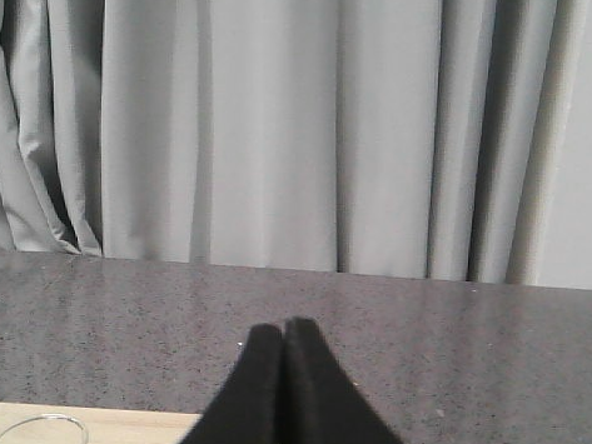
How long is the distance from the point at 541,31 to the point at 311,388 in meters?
0.69

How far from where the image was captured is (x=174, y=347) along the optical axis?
0.57m

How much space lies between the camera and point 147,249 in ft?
2.54

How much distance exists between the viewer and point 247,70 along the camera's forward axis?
0.72 m

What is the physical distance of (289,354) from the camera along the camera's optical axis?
3.93 inches

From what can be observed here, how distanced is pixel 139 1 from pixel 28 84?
155 millimetres

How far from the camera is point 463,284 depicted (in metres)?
0.75

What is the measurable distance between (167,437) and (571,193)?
21.30 inches

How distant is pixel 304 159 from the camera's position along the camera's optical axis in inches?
28.46

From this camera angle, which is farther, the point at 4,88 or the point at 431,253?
the point at 431,253

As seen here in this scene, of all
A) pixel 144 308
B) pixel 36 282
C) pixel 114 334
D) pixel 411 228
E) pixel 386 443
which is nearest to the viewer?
pixel 386 443

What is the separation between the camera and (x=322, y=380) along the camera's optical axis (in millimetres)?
92

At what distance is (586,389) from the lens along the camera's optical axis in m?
0.55

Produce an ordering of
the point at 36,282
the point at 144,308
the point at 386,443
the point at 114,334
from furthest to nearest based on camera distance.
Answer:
the point at 36,282
the point at 144,308
the point at 114,334
the point at 386,443

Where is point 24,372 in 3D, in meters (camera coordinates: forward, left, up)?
(0.518, 0.227, -0.125)

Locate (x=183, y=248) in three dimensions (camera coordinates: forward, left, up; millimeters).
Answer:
(778, 143, -33)

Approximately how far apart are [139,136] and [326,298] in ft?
0.95

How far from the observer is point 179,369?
21.12 inches

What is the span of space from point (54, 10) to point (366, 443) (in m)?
0.69

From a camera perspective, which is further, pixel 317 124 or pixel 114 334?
pixel 317 124

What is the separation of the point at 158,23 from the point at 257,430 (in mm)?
687

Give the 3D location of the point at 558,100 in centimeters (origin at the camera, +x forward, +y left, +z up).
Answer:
(70.5, -30.1, 13.9)

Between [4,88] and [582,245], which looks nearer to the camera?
[4,88]
